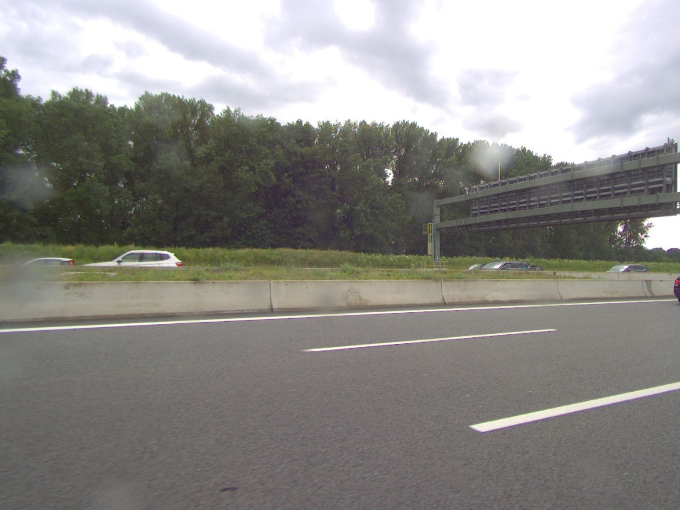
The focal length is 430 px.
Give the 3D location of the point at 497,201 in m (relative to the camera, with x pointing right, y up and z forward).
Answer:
(17.98, 5.91, 48.61)

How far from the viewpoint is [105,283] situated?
986cm

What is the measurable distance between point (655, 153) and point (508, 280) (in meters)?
26.9

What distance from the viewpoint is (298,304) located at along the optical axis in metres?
11.9

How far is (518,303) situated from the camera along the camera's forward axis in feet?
45.6

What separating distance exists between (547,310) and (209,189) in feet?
211

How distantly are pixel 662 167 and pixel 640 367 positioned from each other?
37.5 meters

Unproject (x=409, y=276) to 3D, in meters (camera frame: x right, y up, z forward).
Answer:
(2.33, -0.69, 14.24)

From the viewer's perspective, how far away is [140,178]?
77908mm

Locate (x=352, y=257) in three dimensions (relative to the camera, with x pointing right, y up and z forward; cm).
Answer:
(178, -33, 5768)

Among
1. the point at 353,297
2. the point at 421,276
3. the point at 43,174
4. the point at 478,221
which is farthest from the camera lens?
the point at 43,174

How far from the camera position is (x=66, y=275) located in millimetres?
10116

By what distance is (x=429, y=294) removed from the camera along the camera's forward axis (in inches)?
555

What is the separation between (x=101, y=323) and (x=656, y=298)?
701 inches

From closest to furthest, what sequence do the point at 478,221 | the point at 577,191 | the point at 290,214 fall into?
the point at 577,191, the point at 478,221, the point at 290,214

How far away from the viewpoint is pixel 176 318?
9365 mm

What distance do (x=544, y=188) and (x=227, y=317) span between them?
140 ft

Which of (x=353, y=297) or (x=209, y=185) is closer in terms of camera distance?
(x=353, y=297)

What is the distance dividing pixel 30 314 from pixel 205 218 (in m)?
65.5

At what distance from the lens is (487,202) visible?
1969 inches

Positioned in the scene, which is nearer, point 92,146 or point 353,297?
point 353,297

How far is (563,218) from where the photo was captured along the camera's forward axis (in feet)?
136

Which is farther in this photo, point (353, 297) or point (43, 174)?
point (43, 174)
